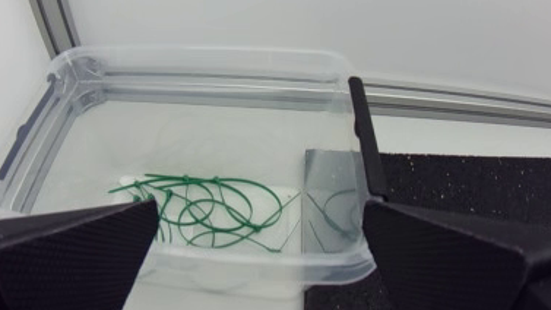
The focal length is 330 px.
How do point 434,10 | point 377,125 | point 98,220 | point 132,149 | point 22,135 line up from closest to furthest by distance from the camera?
point 98,220 → point 22,135 → point 132,149 → point 434,10 → point 377,125

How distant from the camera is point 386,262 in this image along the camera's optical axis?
0.095 meters

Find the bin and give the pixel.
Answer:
(186, 66)

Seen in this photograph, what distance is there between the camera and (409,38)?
16.88 inches

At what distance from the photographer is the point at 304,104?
0.299m

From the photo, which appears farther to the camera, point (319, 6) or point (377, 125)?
point (377, 125)

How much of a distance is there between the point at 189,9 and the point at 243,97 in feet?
0.655

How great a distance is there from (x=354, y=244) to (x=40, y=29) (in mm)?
479

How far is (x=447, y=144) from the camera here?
448 millimetres

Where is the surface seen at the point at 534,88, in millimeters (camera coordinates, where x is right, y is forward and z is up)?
(489, 474, 109)

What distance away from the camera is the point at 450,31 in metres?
0.411

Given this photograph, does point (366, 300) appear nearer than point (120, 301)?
No

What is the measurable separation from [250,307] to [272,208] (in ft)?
0.378

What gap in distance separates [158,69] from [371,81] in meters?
0.318

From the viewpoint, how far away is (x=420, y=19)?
403 mm

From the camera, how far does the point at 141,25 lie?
42.5 cm

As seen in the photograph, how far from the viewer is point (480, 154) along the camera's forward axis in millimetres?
438

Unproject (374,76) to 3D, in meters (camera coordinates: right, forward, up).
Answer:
(0.152, 0.479, 0.116)
